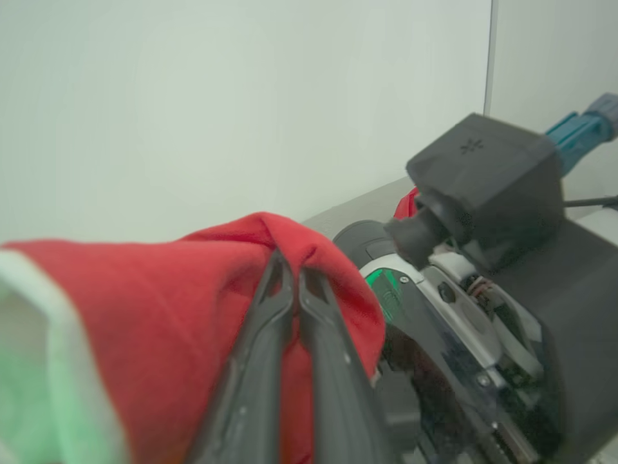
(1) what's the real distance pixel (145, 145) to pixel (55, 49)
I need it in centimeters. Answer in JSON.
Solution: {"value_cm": 18.7}
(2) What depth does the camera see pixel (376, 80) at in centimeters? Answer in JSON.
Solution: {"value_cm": 100.0}
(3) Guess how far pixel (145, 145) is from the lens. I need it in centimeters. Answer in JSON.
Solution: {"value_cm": 56.4}
